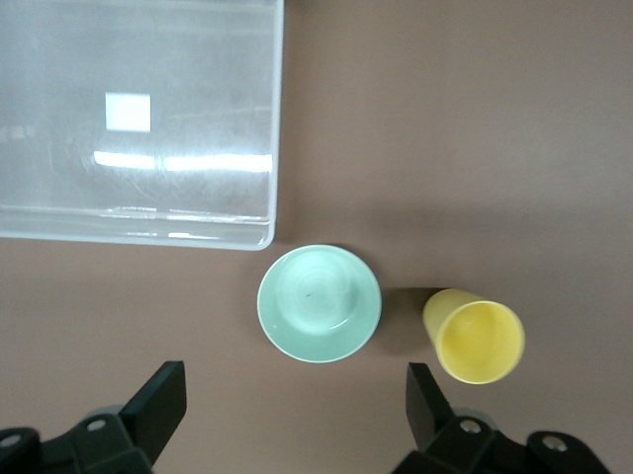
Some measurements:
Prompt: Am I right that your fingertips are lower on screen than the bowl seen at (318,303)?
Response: yes

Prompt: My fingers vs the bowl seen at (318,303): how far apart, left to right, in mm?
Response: 9 right

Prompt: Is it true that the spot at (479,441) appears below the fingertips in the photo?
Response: yes

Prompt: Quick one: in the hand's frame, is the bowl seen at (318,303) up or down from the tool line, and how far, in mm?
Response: 28 down

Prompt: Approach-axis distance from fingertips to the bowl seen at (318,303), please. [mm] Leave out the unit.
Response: 251

